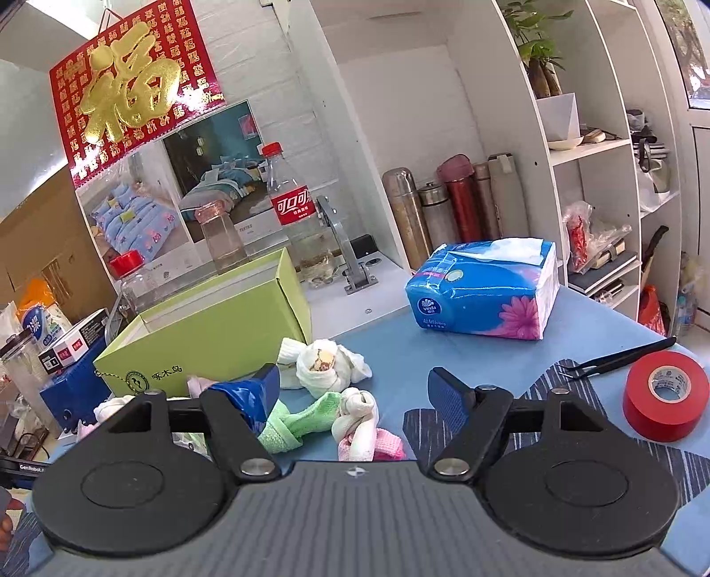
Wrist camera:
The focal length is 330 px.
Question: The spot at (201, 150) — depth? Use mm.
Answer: 533 mm

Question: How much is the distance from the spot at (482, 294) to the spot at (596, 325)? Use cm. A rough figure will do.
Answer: 12 cm

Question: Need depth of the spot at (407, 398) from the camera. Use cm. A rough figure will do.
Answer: 26 cm

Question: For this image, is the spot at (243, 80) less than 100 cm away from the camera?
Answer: yes

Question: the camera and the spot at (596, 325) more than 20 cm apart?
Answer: yes

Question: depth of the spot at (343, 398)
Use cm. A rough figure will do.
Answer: 23 cm

